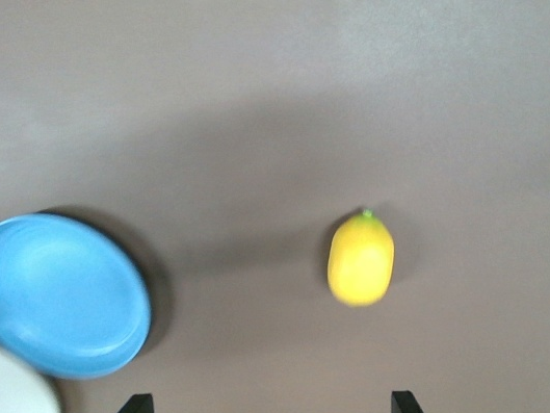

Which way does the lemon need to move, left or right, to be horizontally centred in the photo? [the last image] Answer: Left
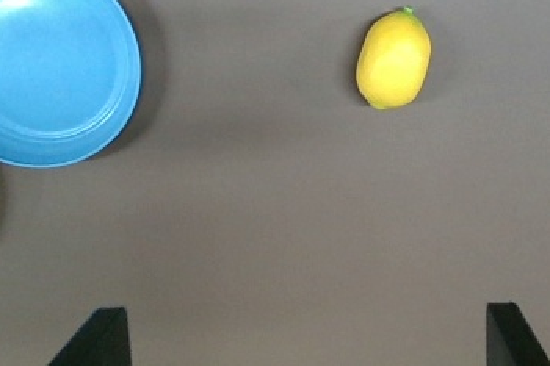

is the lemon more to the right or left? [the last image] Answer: Right
